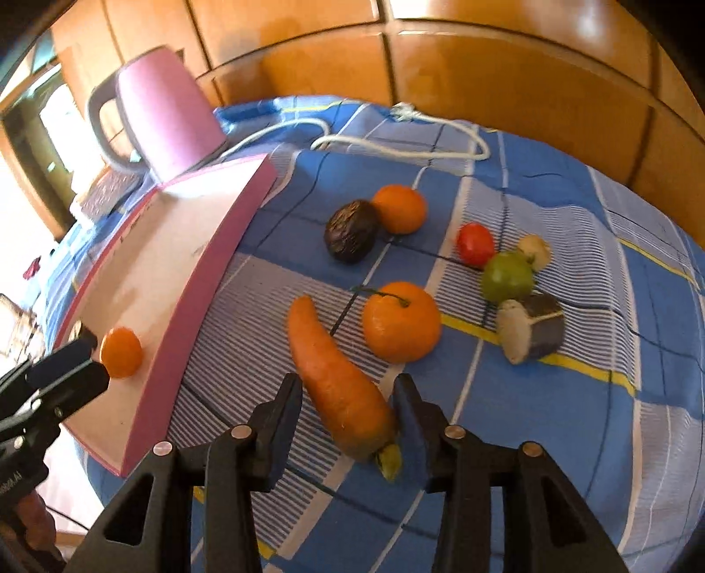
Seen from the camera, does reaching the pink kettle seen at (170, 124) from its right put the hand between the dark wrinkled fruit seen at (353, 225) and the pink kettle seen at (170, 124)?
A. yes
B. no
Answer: A. yes
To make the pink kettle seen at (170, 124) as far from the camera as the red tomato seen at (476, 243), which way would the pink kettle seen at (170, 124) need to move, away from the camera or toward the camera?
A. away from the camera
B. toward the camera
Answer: B. toward the camera
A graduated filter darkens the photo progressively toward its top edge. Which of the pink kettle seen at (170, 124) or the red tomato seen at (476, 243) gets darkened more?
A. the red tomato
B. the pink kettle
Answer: B. the pink kettle
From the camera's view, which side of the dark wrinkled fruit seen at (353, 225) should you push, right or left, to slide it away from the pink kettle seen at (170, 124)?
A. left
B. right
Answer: A. left
